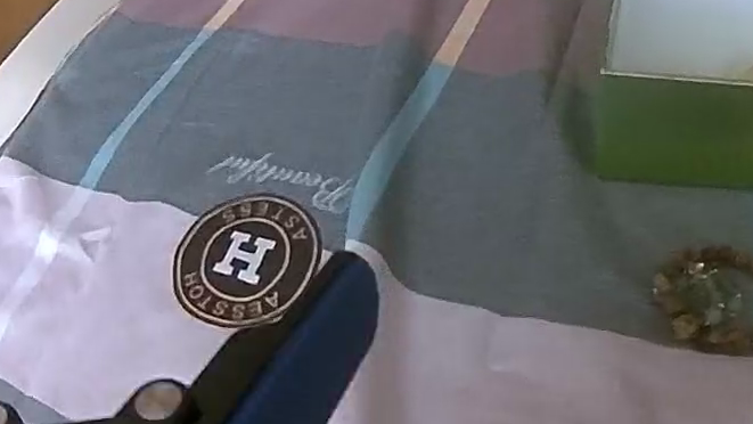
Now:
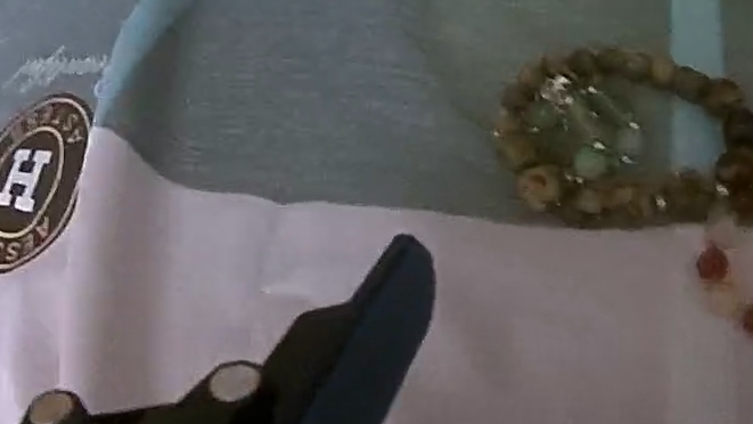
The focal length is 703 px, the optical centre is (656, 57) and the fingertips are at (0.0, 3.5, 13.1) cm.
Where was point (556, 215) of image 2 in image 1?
[692, 343]
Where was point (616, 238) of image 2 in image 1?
[726, 360]
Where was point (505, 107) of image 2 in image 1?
[663, 275]
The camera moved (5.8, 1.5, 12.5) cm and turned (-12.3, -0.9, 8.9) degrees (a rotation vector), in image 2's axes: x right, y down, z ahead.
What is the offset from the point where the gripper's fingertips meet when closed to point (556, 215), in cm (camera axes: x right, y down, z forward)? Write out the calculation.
Same point in image 1: (692, 343)
Lens distortion: large, but it has little effect on this depth
Without the rotation = (692, 343) rotated by (12.3, 0.9, -8.9) degrees = (731, 171)
Shift in x = 731 − 556 = 175 px
Pixels from centre = 731 − 656 = 75 px
Depth = (focal length × move right − pixels from centre × move ahead) / shift = (703 × 5.8 − 75 × 12.5) / 175 = (4077.4 − 937.5) / 175 = 3139.9 / 175 = 17.9 cm
Right of the camera = (x − centre x) × depth / focal length = (556 − 656) × 17.9 / 703 = -2.5 cm
Down from the camera = (y − centre y) × depth / focal length = (215 − 57) × 17.9 / 703 = 4.0 cm
From the fingertips = (right, down, depth) − fingertips = (-2.5, 4.0, 17.9) − (0.0, 3.5, 13.1) = (-2.5, 0.5, 4.8) cm
Between the fingers? no
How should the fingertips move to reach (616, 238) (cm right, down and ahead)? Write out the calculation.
Same point in image 1: (726, 360)
Lens distortion: too large to triangulate
Depth ≈ 17.0 cm
Right of the camera = (x − centre x) × depth / focal length = (616 − 656) × 17.0 / 703 = -1.0 cm
Down from the camera = (y − centre y) × depth / focal length = (238 − 57) × 17.0 / 703 = 4.4 cm
From the fingertips = (right, down, depth) − fingertips = (-1.0, 4.4, 17.0) − (0.0, 3.5, 13.1) = (-1.0, 0.9, 3.9) cm
Between the fingers? no
